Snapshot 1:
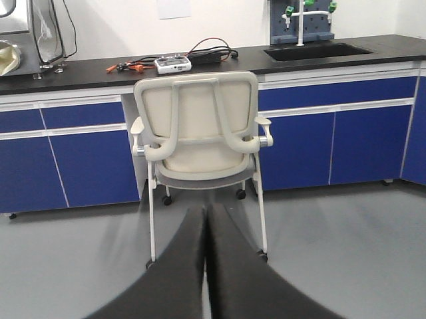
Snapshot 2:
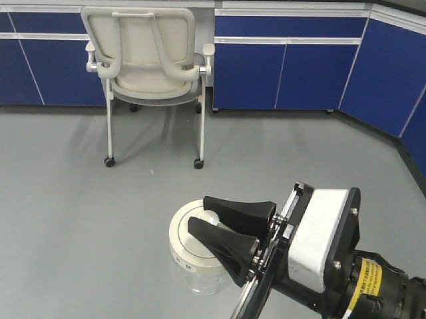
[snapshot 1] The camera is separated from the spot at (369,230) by 1.57 m.
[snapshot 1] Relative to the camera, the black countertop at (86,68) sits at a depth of 1.84 m.
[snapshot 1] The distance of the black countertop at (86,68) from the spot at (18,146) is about 0.55 m.
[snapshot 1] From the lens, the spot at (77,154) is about 1.67 m away.
